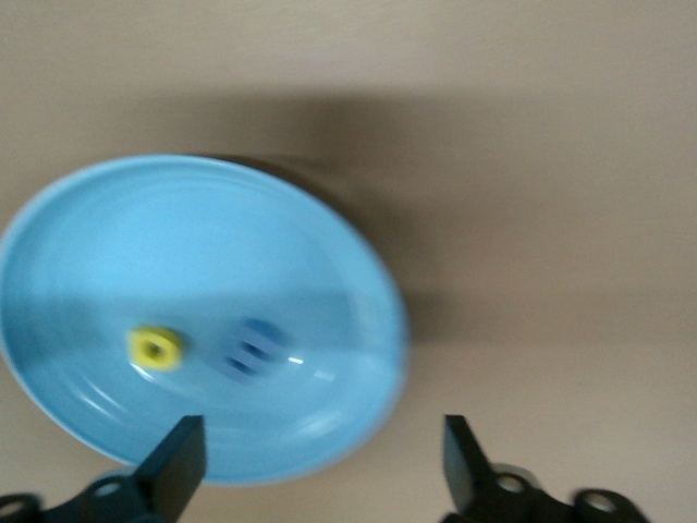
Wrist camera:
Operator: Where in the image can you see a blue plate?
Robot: [98, 250]
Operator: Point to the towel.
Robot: no towel visible
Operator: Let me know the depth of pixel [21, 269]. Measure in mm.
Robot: 198 mm
